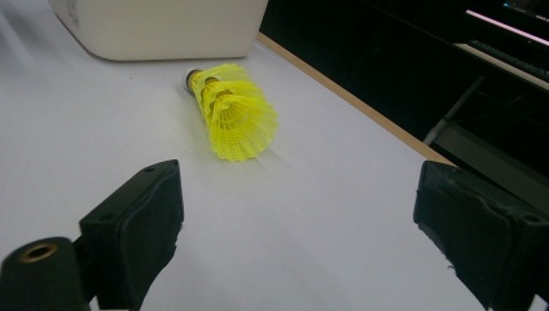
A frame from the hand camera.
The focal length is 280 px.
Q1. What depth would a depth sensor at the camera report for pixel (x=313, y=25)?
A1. 4.9 feet

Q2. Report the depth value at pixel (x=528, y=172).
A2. 4.5 feet

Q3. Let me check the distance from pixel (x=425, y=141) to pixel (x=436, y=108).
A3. 0.6 feet

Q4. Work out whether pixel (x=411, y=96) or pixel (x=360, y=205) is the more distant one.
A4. Pixel (x=411, y=96)

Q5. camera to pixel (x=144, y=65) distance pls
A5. 1.1 feet

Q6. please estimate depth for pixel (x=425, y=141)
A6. 5.2 feet

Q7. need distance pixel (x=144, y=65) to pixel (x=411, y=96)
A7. 5.2 feet

